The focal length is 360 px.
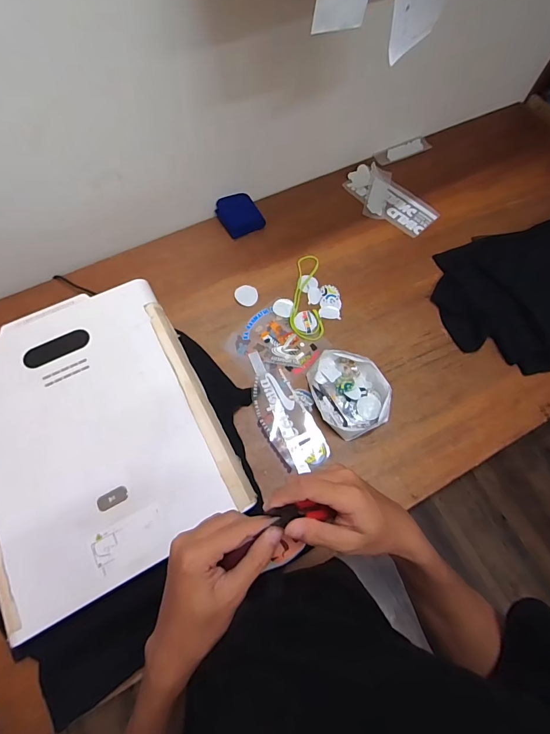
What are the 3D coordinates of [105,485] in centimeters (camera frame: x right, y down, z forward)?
(-28.1, 19.5, 59.4)

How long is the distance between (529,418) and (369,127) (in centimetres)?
91.3

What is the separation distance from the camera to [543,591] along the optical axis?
1.448 m

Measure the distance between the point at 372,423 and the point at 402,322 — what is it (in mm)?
287

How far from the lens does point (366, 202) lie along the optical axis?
108.4cm

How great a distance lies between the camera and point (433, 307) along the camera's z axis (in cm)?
94.5

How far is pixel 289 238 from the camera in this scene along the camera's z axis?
102.5 cm

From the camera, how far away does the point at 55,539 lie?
0.562 metres

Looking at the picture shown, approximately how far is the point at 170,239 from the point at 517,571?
1.749 meters

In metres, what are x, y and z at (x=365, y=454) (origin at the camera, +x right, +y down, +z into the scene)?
(0.197, 0.192, 0.809)

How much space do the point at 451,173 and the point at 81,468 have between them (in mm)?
1460

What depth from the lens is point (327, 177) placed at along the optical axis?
1.103m

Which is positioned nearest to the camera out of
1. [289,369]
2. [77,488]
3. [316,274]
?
[77,488]

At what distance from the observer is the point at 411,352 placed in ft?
2.955

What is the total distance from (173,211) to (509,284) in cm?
90.2

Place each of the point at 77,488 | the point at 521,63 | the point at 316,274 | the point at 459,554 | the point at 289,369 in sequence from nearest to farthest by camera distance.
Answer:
1. the point at 77,488
2. the point at 289,369
3. the point at 316,274
4. the point at 521,63
5. the point at 459,554

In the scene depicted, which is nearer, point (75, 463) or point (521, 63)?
point (75, 463)

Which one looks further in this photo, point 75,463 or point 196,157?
point 196,157

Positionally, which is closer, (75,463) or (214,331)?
(75,463)

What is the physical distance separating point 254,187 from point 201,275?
31.3cm

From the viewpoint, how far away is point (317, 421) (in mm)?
818

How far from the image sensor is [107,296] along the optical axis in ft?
2.346

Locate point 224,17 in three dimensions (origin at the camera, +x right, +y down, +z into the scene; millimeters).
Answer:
(-106, -727, 732)
